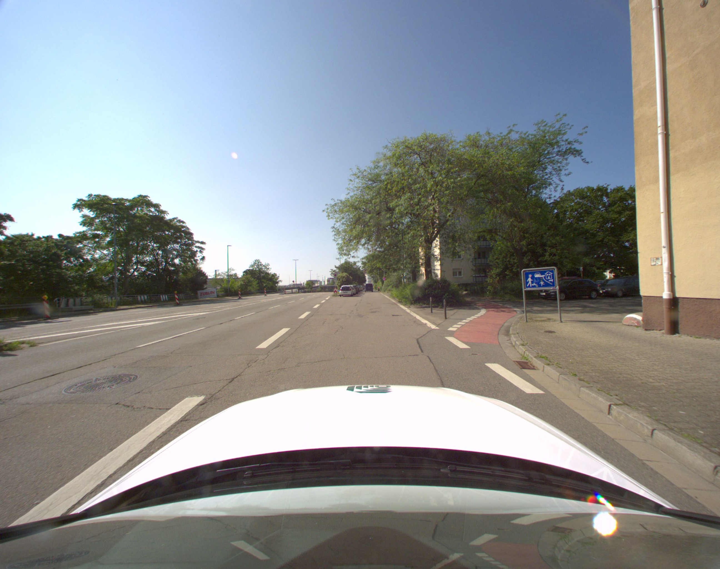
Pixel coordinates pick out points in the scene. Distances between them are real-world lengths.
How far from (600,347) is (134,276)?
50.9 metres

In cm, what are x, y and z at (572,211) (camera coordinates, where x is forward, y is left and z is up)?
(3969, -3053, 1036)

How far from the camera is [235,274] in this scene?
76072mm

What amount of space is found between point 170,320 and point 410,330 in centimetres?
1089

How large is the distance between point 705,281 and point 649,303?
126 centimetres

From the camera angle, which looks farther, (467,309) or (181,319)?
(467,309)

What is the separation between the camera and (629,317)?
775 cm

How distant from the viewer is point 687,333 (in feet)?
19.4

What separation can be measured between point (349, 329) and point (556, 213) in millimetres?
35226

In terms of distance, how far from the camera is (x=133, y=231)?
34125 millimetres

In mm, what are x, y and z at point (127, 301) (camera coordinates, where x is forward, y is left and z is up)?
(29937, 26339, -2032)

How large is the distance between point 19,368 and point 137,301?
33.4 metres

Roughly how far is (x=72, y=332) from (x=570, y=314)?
1883cm

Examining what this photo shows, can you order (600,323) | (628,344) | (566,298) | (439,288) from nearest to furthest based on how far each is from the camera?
(628,344) → (600,323) → (439,288) → (566,298)

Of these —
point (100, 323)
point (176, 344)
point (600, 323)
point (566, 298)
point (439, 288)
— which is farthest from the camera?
point (566, 298)

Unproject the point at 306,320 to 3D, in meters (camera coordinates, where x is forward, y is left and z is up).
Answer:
(11.46, 2.50, -1.59)

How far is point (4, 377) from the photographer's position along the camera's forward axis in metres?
4.49

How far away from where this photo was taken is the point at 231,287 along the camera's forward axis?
5521 centimetres

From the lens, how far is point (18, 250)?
20.4 meters

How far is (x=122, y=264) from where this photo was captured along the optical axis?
128ft

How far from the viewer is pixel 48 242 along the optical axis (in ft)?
84.1

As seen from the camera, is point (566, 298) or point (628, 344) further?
point (566, 298)
